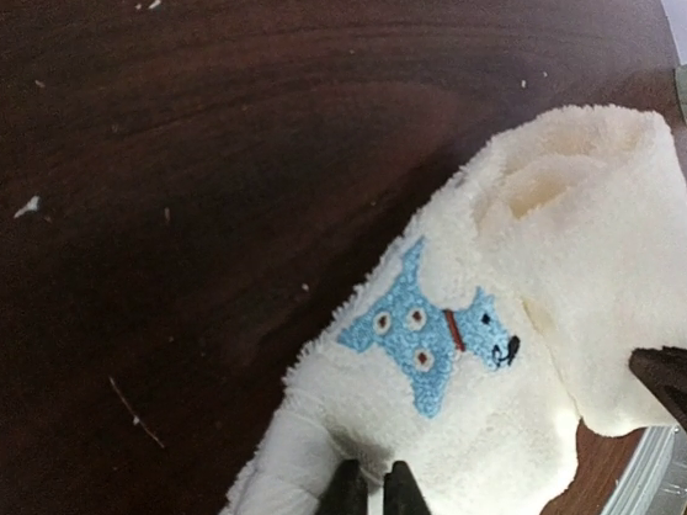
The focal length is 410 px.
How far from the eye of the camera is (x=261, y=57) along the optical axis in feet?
0.278

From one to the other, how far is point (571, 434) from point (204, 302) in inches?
5.30

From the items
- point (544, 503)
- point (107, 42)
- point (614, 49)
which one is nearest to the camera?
point (107, 42)

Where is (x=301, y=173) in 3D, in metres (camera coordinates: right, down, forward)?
(-0.010, -0.019, 0.091)

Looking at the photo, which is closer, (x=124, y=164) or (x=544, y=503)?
(x=124, y=164)

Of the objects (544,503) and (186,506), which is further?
(544,503)

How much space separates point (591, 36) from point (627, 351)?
0.185 meters

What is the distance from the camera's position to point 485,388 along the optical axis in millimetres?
101

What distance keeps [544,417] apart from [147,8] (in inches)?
6.21

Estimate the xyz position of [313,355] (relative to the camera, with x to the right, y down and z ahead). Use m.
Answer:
(-0.006, 0.020, 0.084)

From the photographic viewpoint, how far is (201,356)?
0.079m

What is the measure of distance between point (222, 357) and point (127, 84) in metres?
0.058

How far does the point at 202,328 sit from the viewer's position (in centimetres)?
7.9

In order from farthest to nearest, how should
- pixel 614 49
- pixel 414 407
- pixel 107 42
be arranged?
pixel 614 49, pixel 414 407, pixel 107 42

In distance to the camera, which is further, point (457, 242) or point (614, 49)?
point (614, 49)

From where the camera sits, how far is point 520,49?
0.140 m

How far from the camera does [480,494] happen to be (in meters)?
0.108

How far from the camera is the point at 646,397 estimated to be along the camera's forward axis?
109 millimetres

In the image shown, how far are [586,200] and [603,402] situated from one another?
3.17 inches

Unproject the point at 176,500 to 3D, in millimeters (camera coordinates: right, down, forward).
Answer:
(-37, 52, 74)

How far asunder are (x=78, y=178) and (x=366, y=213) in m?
0.065

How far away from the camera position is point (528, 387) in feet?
0.371

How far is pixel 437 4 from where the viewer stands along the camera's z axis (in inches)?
4.52
